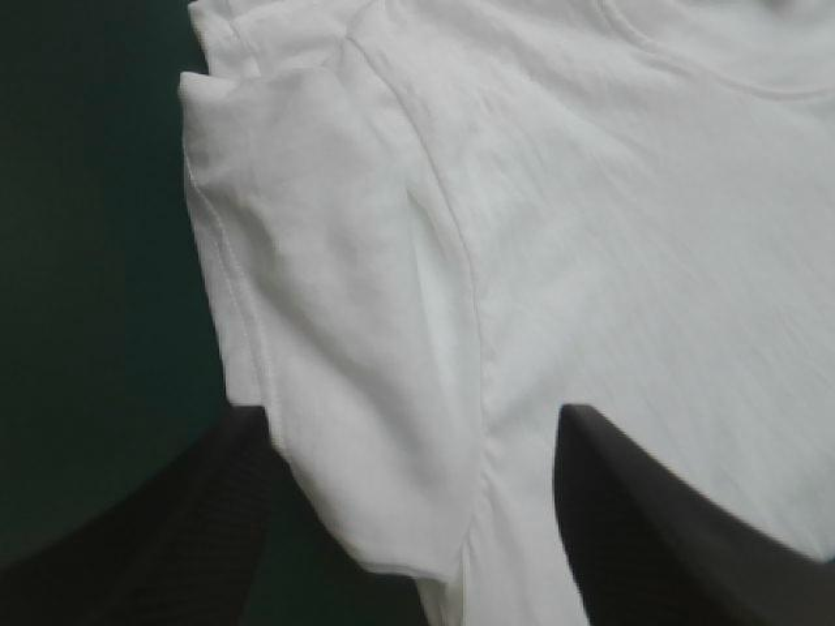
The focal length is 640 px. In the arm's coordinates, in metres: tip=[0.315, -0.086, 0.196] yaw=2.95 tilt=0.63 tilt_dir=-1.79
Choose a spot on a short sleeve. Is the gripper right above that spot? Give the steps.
Short sleeve: pixel (332, 248)
Spot straight below the gripper: (414, 453)
Offset right in the image ≈ -0.026 m
Offset up in the image ≈ 0.066 m
Image right, in the arm's axes = (cos(yaw), sin(yaw)) = (cos(2.95), sin(2.95)) = (-0.982, 0.190)
Image up, in the arm's axes = (-sin(yaw), cos(yaw)) = (-0.190, -0.982)
Move = offset right × image right + offset up × image up = -0.026 × (-0.982, 0.190) + 0.066 × (-0.190, -0.982) = (0.013, -0.070) m
Goal = tip + move = (0.315, -0.086) + (0.013, -0.070) = (0.328, -0.156) m
Length of the move = √(0.013² + (-0.070)²) = 0.071 m
Lined up (within 0.02 m)? 0.071 ≥ 0.02, so no
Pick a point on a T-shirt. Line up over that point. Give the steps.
T-shirt: pixel (479, 215)
Spot straight below the gripper: (414, 453)
Offset right in the image ≈ 0.026 m
Offset up in the image ≈ 0.085 m
Image right, in the arm's axes = (cos(yaw), sin(yaw)) = (cos(2.95), sin(2.95)) = (-0.982, 0.190)
Image up, in the arm's axes = (-sin(yaw), cos(yaw)) = (-0.190, -0.982)
Move = offset right × image right + offset up × image up = 0.026 × (-0.982, 0.190) + 0.085 × (-0.190, -0.982) = (-0.042, -0.079) m
Goal = tip + move = (0.315, -0.086) + (-0.042, -0.079) = (0.273, -0.165) m
Length of the move = √((-0.042)² + (-0.079)²) = 0.089 m
Lined up already (within 0.02 m)? 0.089 ≥ 0.02, so no
